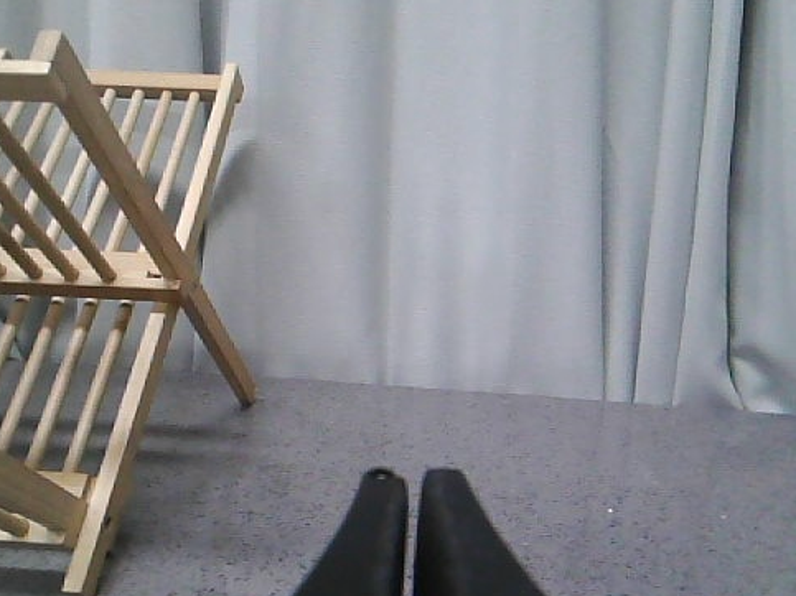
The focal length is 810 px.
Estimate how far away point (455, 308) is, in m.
0.732
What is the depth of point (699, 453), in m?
0.619
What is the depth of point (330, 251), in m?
0.716
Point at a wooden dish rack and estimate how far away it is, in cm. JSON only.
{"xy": [63, 173], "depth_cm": 61.6}
